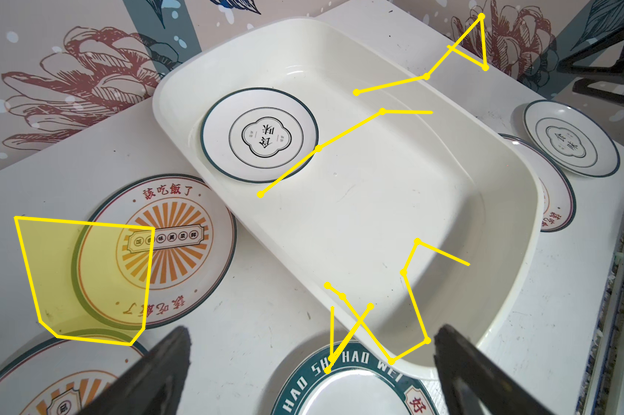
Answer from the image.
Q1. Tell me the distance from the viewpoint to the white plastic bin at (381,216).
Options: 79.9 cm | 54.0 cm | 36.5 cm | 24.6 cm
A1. 36.5 cm

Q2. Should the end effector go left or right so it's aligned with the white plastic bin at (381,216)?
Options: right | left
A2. right

